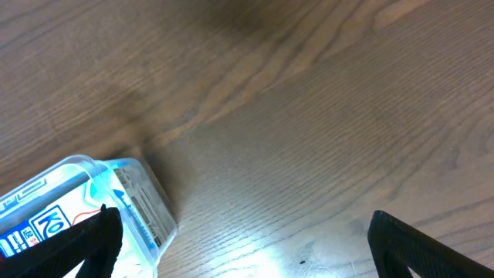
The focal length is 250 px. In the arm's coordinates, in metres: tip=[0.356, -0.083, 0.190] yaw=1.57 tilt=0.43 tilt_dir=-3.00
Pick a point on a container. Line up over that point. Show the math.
Container: at (62, 196)
Where the gripper would land: (256, 168)
Gap right in the image ≈ -0.218 m
Gap up in the image ≈ -0.032 m
Image right, in the arm's axes = (cos(yaw), sin(yaw)) = (cos(1.57), sin(1.57)) = (0.001, 1.000)
Image up, in the arm's axes = (-sin(yaw), cos(yaw)) = (-1.000, 0.001)
Move = gap right × image right + gap up × image up = -0.218 × (0.001, 1.000) + (-0.032) × (-1.000, 0.001) = (0.032, -0.218) m
Goal = tip + move = (0.356, -0.083) + (0.032, -0.218) = (0.388, -0.301) m
Distance to move = √(0.032² + (-0.218)²) = 0.220 m
Lined up before the move (within 0.02 m)? 0.220 ≥ 0.02, so no
